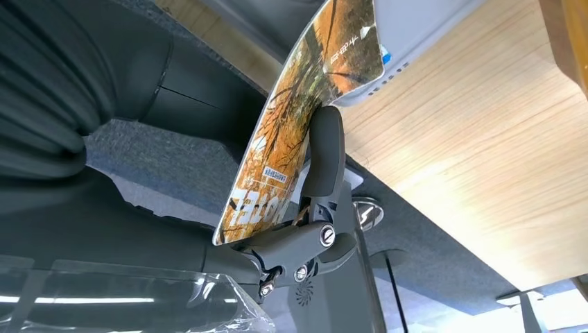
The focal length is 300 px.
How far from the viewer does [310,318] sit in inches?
39.29
